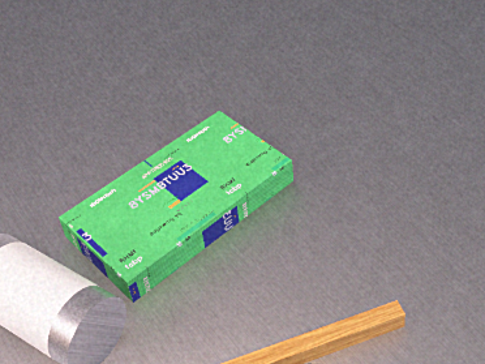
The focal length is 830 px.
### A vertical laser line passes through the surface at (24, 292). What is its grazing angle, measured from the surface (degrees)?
66

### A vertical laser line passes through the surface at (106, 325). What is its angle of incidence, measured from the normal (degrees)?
90

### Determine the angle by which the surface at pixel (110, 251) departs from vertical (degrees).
90

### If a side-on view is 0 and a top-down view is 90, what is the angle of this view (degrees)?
46

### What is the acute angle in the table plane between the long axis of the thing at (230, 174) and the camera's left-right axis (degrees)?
42

